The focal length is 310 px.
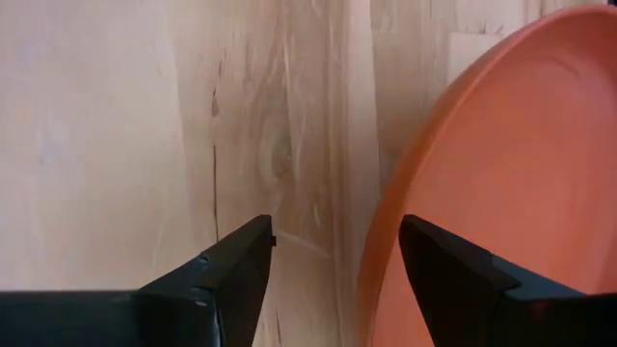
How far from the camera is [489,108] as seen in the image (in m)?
0.126

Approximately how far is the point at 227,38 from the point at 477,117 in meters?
0.106

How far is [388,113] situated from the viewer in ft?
0.513

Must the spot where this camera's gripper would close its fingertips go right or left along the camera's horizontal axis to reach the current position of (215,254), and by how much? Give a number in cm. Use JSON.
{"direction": "left", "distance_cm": 3.2}

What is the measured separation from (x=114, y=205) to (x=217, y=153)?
0.042 meters

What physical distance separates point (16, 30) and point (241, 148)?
0.082 m

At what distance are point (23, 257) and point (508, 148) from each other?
195 mm

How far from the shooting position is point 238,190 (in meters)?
0.131

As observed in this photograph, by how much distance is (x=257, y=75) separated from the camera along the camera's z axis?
132mm

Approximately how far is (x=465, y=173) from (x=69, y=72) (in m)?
0.155

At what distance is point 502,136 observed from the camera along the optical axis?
136mm

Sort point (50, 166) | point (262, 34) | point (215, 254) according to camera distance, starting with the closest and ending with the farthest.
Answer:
1. point (215, 254)
2. point (50, 166)
3. point (262, 34)

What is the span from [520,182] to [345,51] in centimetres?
10.5

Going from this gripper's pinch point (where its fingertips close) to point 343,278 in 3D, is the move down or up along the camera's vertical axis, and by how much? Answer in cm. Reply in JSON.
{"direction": "down", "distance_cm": 3.0}

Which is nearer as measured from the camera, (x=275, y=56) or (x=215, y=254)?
(x=215, y=254)

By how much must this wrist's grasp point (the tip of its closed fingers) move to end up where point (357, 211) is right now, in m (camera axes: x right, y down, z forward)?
(0.012, -0.002, 0.042)

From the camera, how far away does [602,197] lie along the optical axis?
17.2cm

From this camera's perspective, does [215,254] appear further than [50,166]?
No

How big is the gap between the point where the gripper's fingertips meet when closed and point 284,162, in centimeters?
4.4

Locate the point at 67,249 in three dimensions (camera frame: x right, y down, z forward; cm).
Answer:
(-8.7, 2.6, 11.0)

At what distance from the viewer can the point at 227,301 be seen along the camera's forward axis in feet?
0.203

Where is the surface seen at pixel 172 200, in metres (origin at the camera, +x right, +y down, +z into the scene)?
(-0.054, 0.009, 0.122)

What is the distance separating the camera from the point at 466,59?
0.173 metres

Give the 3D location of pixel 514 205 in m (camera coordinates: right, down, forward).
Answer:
(0.099, 0.014, 0.151)

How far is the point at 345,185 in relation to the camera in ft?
0.489

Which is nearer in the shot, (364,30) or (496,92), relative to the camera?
(496,92)

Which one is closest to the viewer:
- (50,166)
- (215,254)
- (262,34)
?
(215,254)
